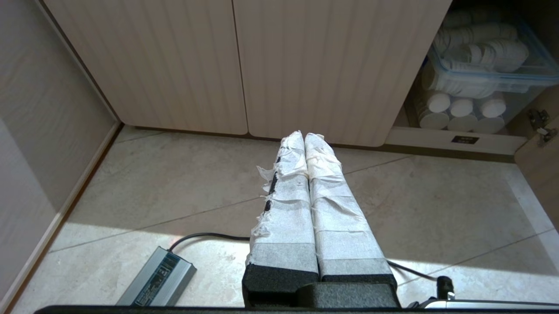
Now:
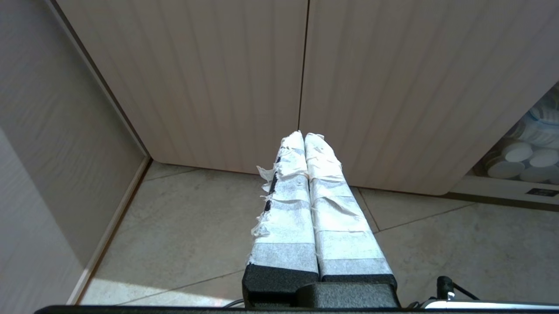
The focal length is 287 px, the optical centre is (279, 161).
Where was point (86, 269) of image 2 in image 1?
[59, 213]
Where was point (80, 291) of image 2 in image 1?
[53, 231]
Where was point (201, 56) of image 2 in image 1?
[148, 13]
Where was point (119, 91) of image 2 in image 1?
[82, 51]
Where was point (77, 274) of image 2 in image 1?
[50, 215]
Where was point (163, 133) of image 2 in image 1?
[126, 93]
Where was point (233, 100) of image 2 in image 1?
[182, 56]
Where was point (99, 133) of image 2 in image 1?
[67, 91]
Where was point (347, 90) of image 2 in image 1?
[274, 41]
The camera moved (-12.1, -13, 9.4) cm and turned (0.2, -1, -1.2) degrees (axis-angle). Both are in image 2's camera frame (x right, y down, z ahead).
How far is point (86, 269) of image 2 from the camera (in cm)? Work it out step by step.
In image 1: (59, 213)
Lens distortion: small
Without the rotation = (59, 213) rotated by (-0.2, 1, 1.2) degrees = (66, 209)
Parallax in y = 209 - 269 = -60 px
Pixels from centre = 209 - 161 = 48 px
Depth = (focal length * move down - pixels from centre * move ahead) / parallax = (287 * (-13) - 48 * 9.4) / (-60) = (-3731 - 451.2) / (-60) = -4182.2 / (-60) = 69.7 cm
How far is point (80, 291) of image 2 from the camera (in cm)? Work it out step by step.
In image 1: (53, 231)
Lens distortion: small
Without the rotation = (53, 231) rotated by (-0.2, 1, 1.2) degrees = (59, 226)
Parallax in y = 226 - 291 = -65 px
Pixels from centre = 226 - 161 = 65 px
Depth = (focal length * move down - pixels from centre * move ahead) / parallax = (287 * (-13) - 65 * 9.4) / (-65) = (-3731 - 611) / (-65) = -4342 / (-65) = 66.8 cm
